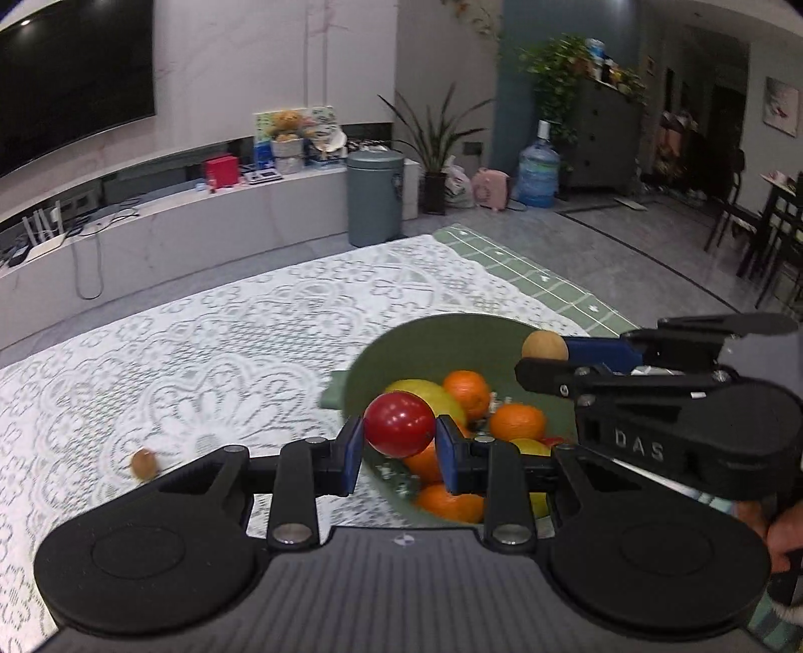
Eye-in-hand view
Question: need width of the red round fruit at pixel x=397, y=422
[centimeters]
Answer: 2.9 centimeters, roughly.

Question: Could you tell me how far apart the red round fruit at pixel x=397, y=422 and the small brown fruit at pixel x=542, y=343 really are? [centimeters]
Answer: I'd say 9.5 centimeters.

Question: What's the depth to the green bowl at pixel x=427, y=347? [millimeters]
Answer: The green bowl at pixel x=427, y=347 sits about 321 millimeters away.

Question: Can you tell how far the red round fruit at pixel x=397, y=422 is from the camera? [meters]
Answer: Maybe 0.146 meters.

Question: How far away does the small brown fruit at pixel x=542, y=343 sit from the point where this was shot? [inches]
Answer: 7.6 inches or so.

